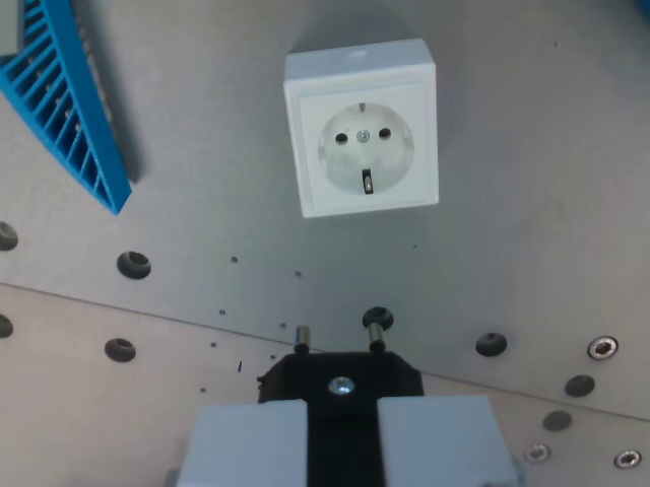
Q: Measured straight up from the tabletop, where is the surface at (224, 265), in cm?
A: 0 centimeters
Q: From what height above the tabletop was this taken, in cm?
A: 29 centimeters
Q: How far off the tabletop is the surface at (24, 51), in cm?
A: 3 centimeters
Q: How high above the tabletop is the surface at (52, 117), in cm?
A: 3 centimeters
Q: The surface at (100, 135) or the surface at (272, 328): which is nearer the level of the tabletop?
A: the surface at (272, 328)
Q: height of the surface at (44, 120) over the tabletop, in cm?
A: 3 centimeters
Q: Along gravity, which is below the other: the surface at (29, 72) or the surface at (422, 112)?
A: the surface at (29, 72)
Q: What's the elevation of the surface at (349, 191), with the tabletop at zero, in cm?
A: 5 centimeters
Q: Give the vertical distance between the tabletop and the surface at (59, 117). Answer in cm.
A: 2 centimeters
